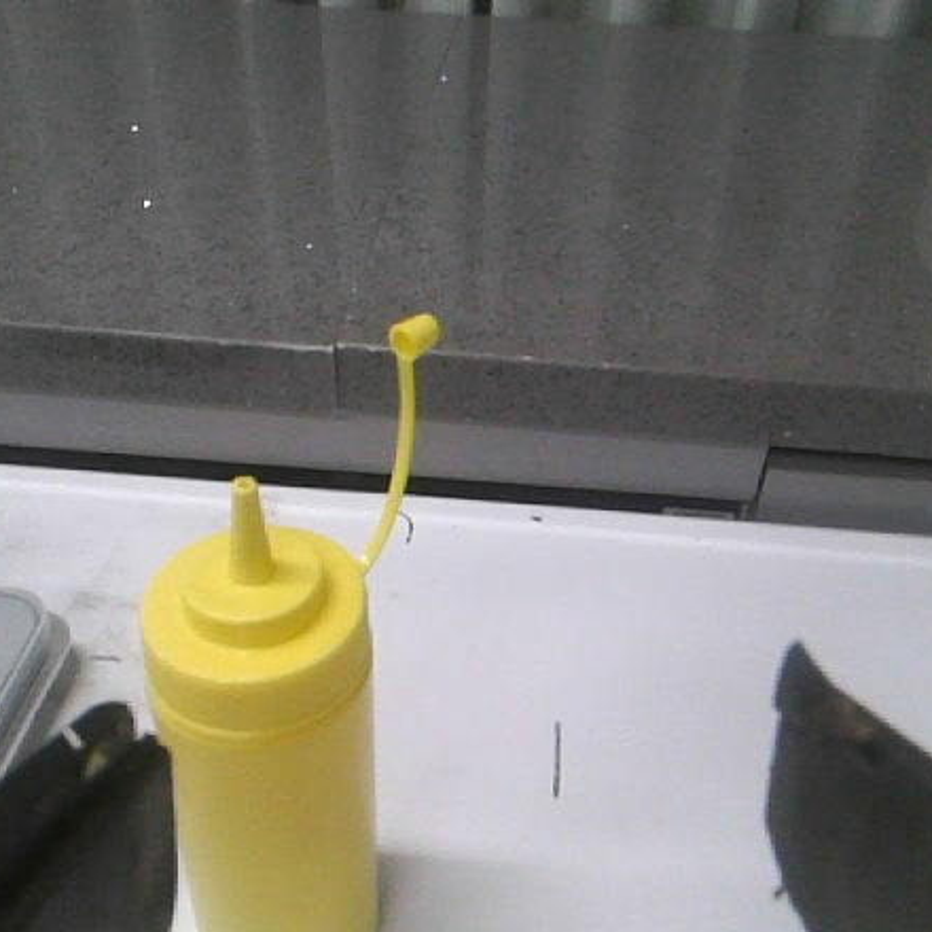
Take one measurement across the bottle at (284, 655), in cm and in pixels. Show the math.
Actual size ~ 6.1 cm
Edges: (144, 641), (371, 665)
Apparent size = sqrt((371 - 144)**2 + (665 - 641)**2) = 228 px
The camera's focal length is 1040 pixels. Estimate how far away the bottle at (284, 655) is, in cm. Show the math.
Depth = focal length * actual size / apparent size = 1040 * 6.1 / 228 = 27.8 cm
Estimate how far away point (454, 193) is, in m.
0.662
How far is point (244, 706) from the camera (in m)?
0.262
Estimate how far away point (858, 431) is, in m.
0.510
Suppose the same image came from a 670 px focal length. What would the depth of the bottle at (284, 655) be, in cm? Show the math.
Depth = focal length * actual size / apparent size = 670 * 6.1 / 228 = 17.9 cm
